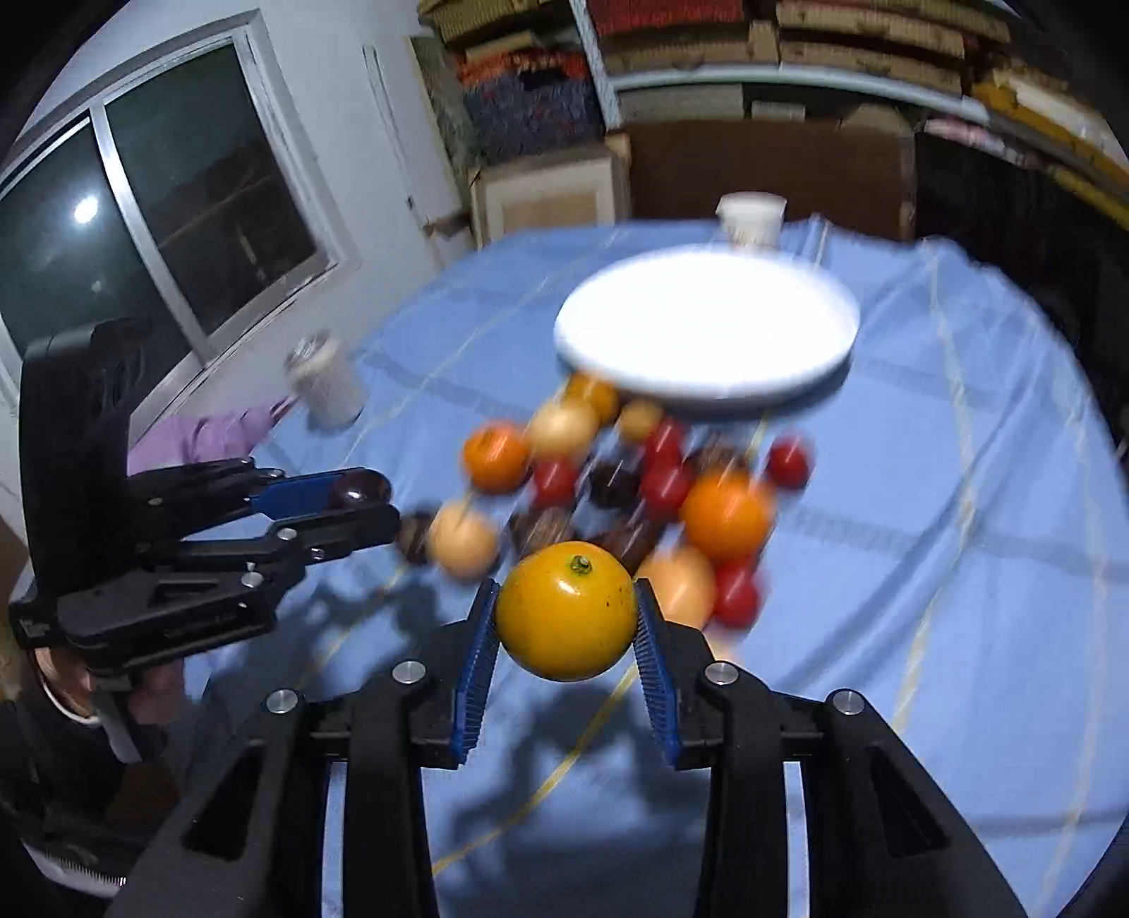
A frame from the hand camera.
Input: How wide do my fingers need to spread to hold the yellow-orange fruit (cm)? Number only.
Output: 3.7
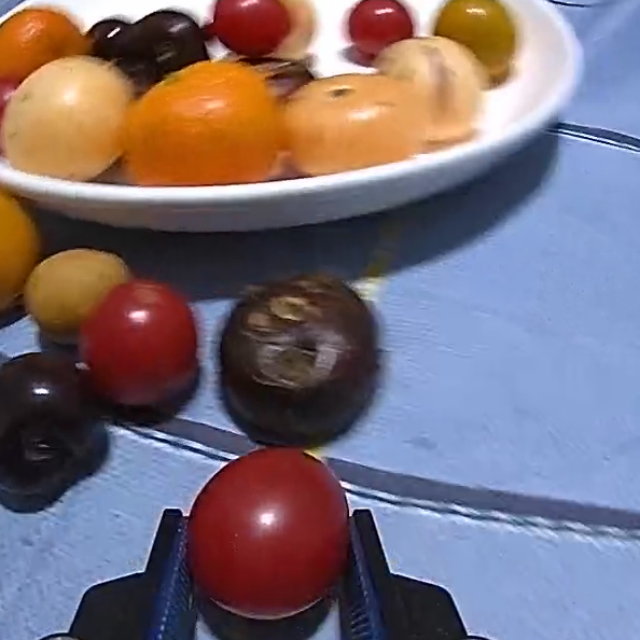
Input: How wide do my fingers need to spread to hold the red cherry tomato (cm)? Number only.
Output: 2.7
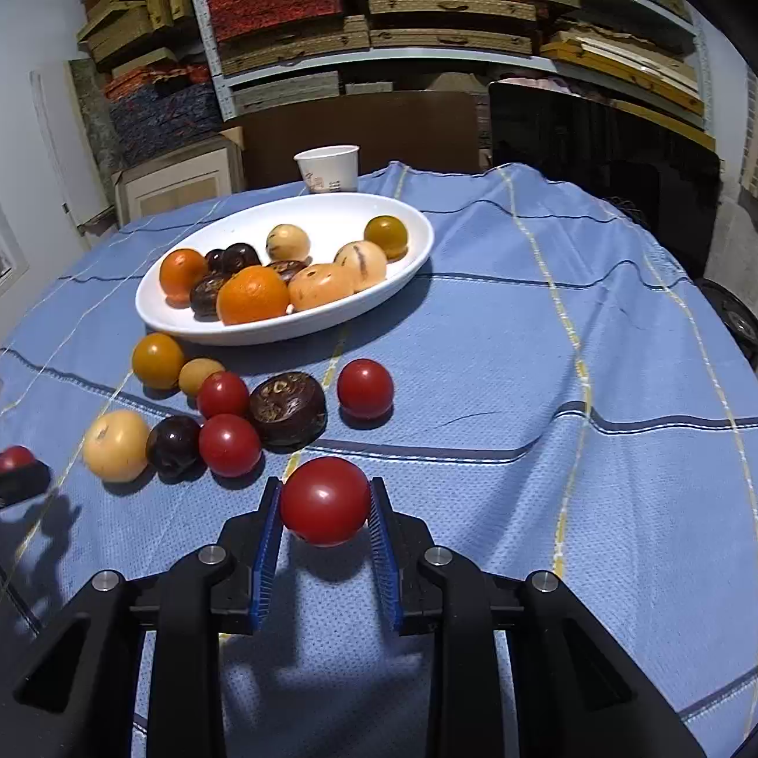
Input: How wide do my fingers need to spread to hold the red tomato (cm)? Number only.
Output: 2.8
